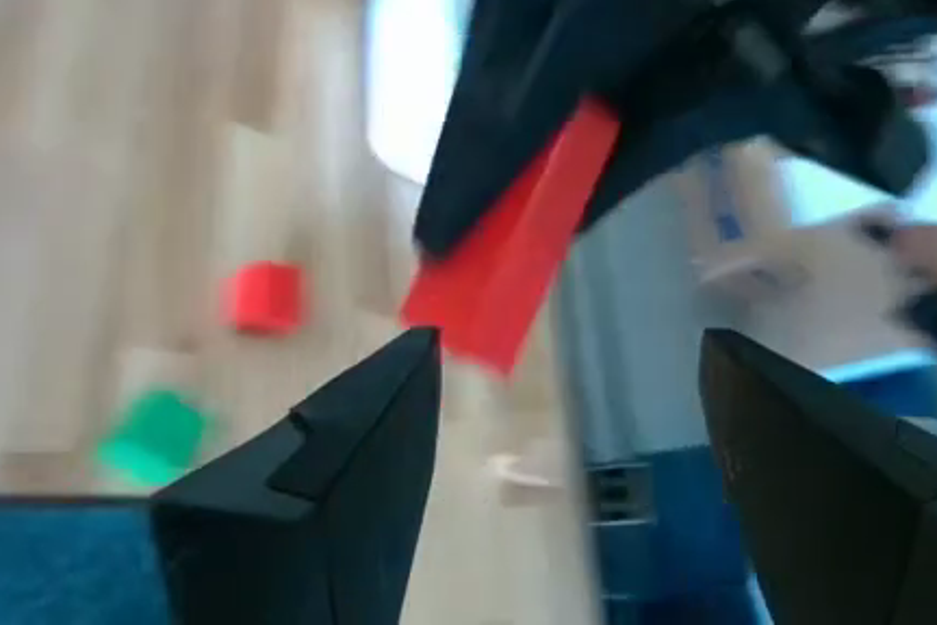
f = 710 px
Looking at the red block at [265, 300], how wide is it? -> 40 mm
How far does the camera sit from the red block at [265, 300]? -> 365 mm
